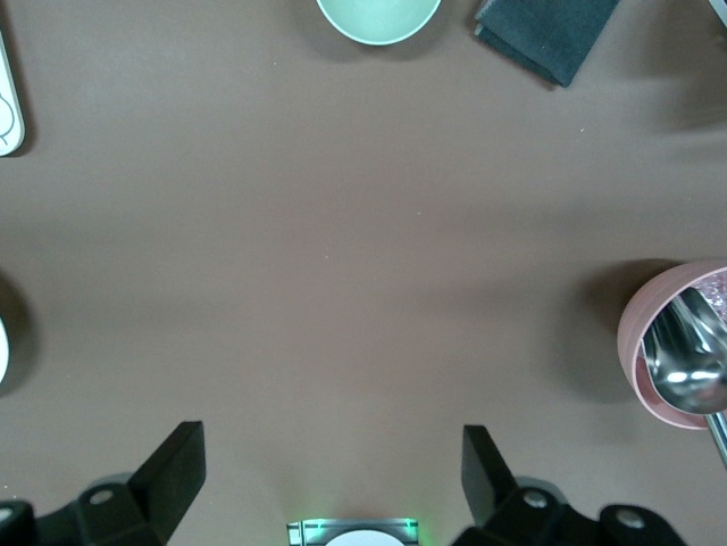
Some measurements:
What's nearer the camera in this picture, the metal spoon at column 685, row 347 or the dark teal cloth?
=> The dark teal cloth, it seems.
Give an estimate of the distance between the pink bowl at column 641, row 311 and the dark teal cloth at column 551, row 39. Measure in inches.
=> It's about 11.7 inches.
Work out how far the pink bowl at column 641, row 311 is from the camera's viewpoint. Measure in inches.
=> Somewhere near 18.6 inches.
